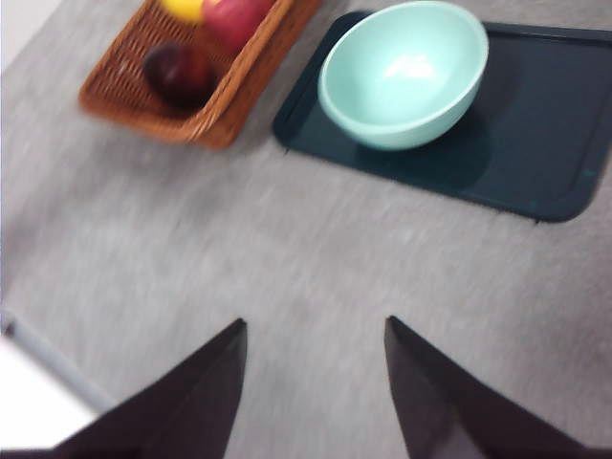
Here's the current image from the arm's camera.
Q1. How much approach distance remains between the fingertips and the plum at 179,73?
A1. 336 millimeters

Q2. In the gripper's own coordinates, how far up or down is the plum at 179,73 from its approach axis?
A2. up by 61 millimeters

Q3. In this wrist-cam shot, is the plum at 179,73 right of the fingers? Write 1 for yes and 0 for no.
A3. 0

